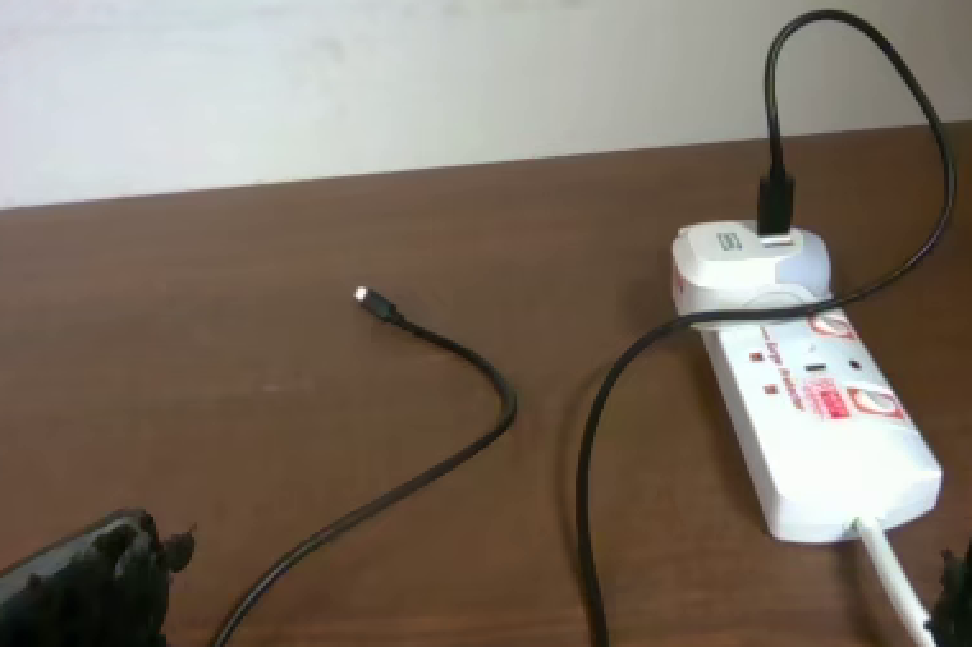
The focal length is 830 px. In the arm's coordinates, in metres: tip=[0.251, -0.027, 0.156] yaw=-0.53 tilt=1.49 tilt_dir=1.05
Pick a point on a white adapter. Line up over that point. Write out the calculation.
White adapter: pixel (748, 264)
Going straight down, the gripper lands: below the image
Error right in the image ≈ 0.070 m
Error up in the image ≈ 0.253 m
Image right, in the arm's axes = (cos(yaw), sin(yaw)) = (cos(-0.53), sin(-0.53)) = (0.863, -0.506)
Image up, in the arm's axes = (-sin(yaw), cos(yaw)) = (0.506, 0.863)
Move = error right × image right + error up × image up = 0.070 × (0.863, -0.506) + 0.253 × (0.506, 0.863) = (0.188, 0.183) m
Goal = tip + move = (0.251, -0.027) + (0.188, 0.183) = (0.439, 0.156) m
Length of the move = √(0.188² + 0.183²) = 0.262 m
Already lined up (within 0.02 m)? 0.262 ≥ 0.02, so no
